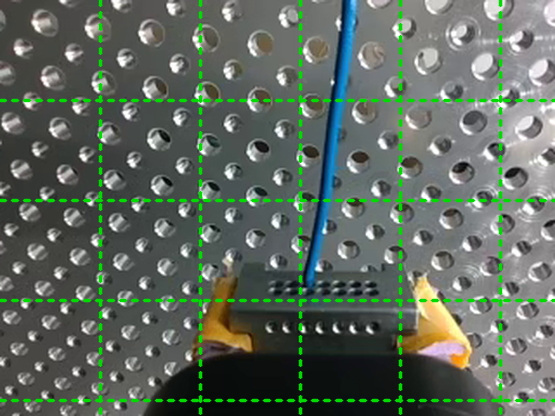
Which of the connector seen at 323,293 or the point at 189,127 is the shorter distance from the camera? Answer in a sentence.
Between the connector seen at 323,293 and the point at 189,127, the one that comes first in depth is the connector seen at 323,293.
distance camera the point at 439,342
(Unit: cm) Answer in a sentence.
The distance from the camera to the point at 439,342 comes out to 11.0 cm.
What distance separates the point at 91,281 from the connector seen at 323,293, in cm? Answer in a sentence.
The straight-line distance between the point at 91,281 and the connector seen at 323,293 is 16.4 cm.
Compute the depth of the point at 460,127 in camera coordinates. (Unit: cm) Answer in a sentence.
The camera is separated from the point at 460,127 by 19.2 cm.
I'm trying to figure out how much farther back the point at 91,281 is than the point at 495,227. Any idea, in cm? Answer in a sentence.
The distance from the camera to the point at 91,281 exceeds that to the point at 495,227 by 4.2 cm.
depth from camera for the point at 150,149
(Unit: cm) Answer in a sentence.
From the lens, the point at 150,149 is about 21.6 cm away.
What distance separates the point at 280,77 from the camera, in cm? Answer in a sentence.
The z-distance from the camera to the point at 280,77 is 19.6 cm.
